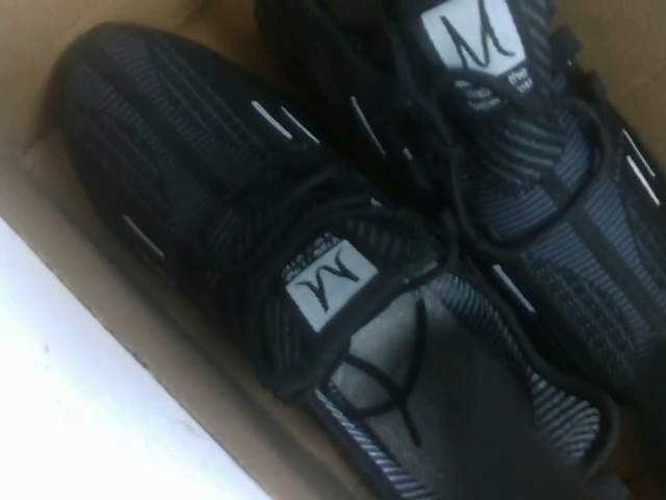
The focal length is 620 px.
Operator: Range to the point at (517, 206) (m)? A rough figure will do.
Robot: Close to 0.23 m.
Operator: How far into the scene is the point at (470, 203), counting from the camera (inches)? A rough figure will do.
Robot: The camera is 9 in from the point at (470, 203).
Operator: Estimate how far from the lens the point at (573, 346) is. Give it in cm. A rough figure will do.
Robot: Roughly 25 cm.
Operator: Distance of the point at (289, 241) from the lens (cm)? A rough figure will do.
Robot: About 21 cm from the camera.
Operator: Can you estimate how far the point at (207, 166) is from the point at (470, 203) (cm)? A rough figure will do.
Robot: They're about 10 cm apart.
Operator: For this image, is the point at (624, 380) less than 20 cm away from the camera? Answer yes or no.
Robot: No
